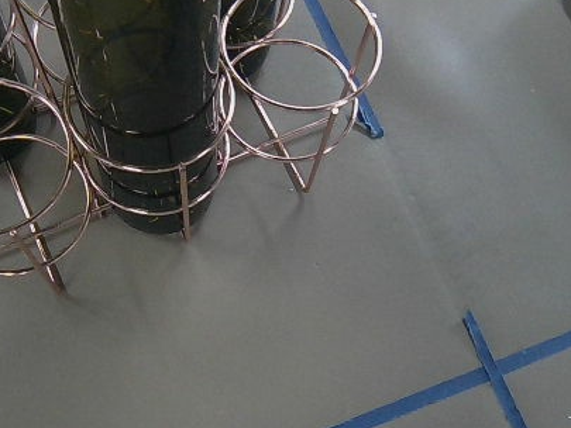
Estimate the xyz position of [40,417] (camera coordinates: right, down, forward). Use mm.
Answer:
(-146, 121, 375)

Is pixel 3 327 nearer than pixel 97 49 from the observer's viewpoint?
No

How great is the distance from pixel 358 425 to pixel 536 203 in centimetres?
20.3

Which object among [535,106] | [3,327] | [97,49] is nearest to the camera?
[97,49]

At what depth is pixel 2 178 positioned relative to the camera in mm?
426

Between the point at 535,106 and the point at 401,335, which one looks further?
the point at 535,106

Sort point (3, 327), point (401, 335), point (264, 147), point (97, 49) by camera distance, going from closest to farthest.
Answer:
point (97, 49), point (3, 327), point (401, 335), point (264, 147)

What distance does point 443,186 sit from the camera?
1.537 feet

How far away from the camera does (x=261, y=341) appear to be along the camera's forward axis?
0.410m

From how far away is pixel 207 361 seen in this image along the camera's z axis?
400 mm

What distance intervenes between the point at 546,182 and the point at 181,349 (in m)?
0.282

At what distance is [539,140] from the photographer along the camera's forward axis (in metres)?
0.493

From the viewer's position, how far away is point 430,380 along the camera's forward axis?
0.415 meters

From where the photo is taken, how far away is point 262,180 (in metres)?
0.452

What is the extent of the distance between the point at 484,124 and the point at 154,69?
28.7 centimetres

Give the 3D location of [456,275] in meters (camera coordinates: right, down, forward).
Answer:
(0.113, 0.041, 0.445)

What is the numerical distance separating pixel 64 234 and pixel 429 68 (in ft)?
0.954

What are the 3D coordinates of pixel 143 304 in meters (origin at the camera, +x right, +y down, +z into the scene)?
(-0.090, 0.058, 0.408)

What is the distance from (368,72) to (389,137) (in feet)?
0.177

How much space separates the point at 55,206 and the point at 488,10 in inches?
14.16

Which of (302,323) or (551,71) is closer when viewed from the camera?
(302,323)

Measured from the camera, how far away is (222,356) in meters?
0.403

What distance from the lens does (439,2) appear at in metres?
0.528
